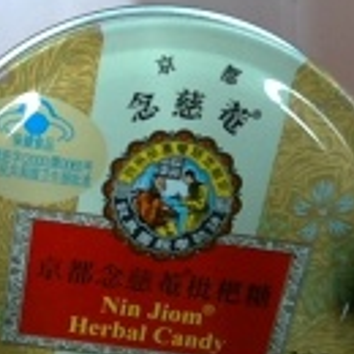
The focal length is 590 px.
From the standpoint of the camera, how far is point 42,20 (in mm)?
180

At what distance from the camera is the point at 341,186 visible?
0.073 meters

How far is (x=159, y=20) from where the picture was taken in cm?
6.6

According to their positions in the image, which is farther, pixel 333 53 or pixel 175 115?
pixel 333 53

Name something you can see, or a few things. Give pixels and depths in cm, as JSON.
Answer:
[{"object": "round candy tin", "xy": [156, 240], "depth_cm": 7.0}]

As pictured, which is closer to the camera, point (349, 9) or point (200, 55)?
point (200, 55)

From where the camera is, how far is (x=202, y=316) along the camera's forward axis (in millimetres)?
73

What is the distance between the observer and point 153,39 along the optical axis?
6.5 centimetres

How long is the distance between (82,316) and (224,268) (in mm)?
18

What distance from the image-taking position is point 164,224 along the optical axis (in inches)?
2.73

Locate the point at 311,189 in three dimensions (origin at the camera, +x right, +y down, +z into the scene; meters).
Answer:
(0.015, 0.001, 0.072)

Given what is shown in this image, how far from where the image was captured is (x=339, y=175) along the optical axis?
72 millimetres

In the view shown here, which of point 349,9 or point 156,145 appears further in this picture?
point 349,9

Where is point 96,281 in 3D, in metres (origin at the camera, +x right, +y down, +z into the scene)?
(-0.010, 0.012, 0.070)

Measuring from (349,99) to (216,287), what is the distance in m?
0.027

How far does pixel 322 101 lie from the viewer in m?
0.071

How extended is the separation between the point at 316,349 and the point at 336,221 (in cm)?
1.7
